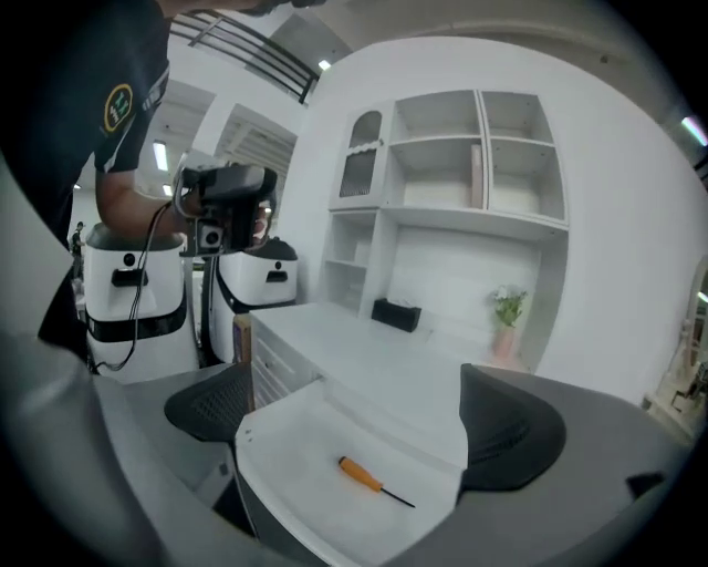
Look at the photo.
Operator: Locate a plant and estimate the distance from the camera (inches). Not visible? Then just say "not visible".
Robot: x=506, y=306, 19.8 inches
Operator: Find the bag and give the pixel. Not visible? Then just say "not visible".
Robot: not visible
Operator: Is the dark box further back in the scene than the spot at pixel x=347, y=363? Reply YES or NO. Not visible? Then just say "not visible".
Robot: YES.
